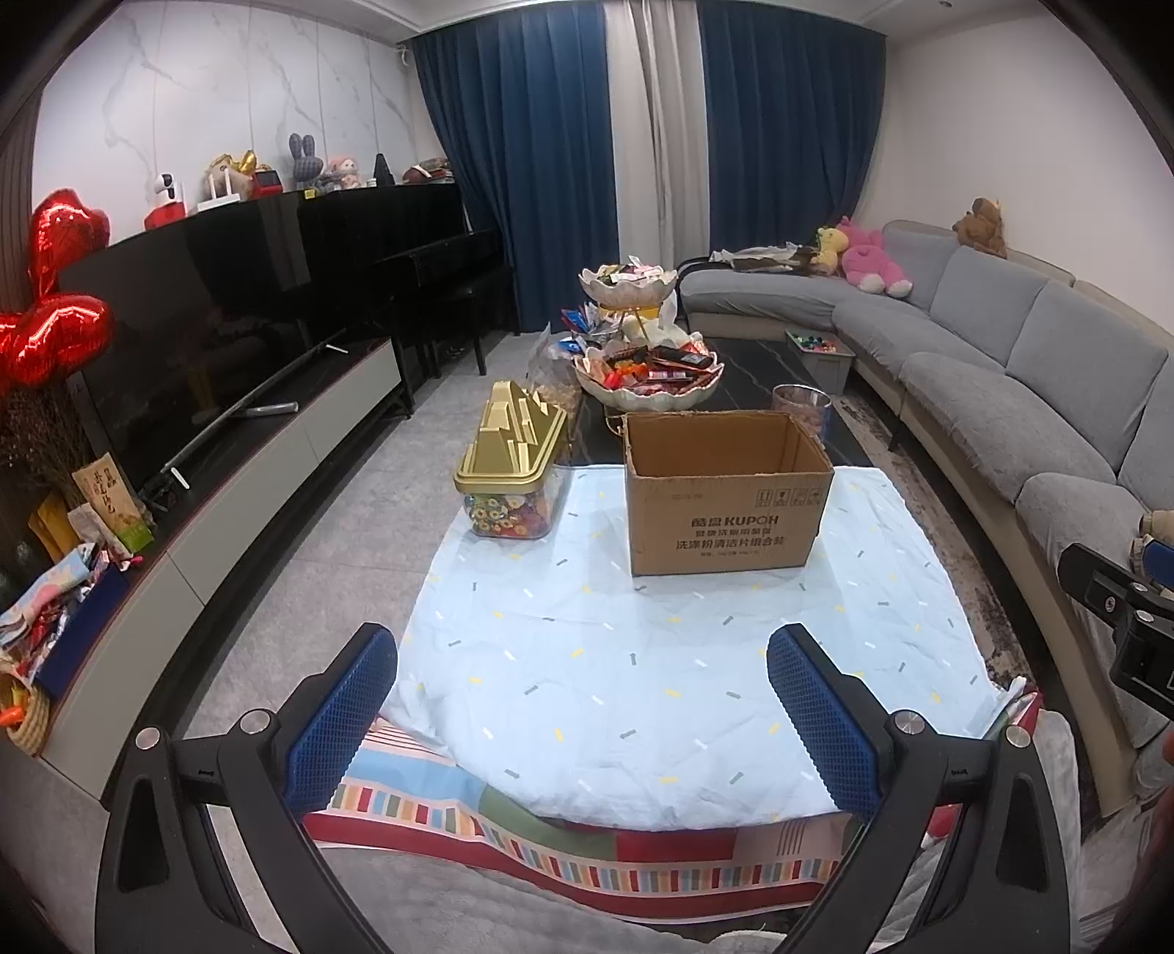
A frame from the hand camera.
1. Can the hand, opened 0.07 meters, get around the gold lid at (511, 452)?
no
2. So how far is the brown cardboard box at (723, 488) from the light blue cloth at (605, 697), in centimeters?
Around 24.8 centimeters, point to point.
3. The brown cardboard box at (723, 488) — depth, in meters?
The brown cardboard box at (723, 488) sits about 0.460 meters away.
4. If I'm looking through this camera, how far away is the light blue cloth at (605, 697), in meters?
0.425 meters.
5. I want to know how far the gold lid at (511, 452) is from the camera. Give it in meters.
0.568 meters.
